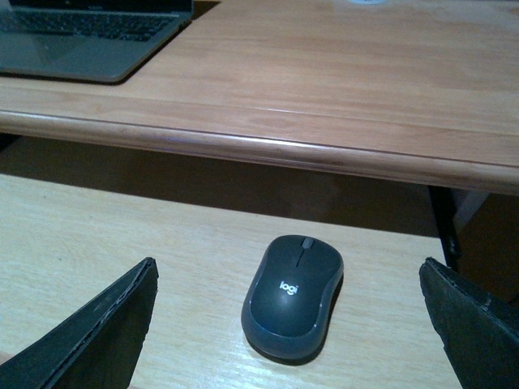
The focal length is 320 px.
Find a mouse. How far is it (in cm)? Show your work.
Position in the image: (290, 297)
Opposite edges: (250, 286), (331, 310)
Apparent size = sqrt((331 - 250)**2 + (310 - 286)**2) = 84 px
Actual size ~ 5.5 cm
Depth = focal length * actual size / apparent size = 320 * 5.5 / 84 = 21.0 cm
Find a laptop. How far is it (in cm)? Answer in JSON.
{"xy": [91, 40], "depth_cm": 37.5}
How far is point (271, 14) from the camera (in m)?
0.478
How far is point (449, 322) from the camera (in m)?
0.087
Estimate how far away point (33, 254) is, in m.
0.269
